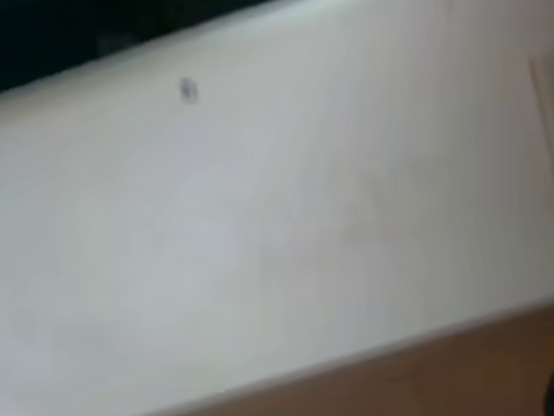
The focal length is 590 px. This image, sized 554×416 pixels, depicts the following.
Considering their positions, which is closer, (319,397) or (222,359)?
(319,397)

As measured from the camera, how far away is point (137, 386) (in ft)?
2.138

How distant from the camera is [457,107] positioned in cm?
61.7

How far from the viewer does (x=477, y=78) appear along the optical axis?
61.3 centimetres

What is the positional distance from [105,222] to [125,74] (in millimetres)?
157

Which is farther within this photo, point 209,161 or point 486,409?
point 209,161

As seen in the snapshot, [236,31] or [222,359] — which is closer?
[236,31]

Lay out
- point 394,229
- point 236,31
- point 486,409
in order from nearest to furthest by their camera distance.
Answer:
point 486,409
point 236,31
point 394,229

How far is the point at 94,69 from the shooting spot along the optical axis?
0.593 metres

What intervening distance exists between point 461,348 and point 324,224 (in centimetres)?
18.7

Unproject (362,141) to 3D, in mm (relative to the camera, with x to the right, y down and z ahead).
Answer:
(86, -69, 617)

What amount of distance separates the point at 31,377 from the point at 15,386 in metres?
0.022

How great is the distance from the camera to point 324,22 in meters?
0.592

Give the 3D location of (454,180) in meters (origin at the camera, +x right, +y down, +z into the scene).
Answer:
(0.183, -0.029, 0.632)

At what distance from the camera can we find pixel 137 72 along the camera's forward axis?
588mm

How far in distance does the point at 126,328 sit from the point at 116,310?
24 millimetres

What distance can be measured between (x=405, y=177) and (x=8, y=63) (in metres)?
0.449

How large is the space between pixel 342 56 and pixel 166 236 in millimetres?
262

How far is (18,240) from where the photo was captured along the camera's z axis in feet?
2.000

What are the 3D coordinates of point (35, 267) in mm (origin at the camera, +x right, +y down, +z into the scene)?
(-265, 65, 616)

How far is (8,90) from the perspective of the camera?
621 mm

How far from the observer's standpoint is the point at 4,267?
0.614m

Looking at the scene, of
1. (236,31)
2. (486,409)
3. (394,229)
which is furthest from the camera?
(394,229)
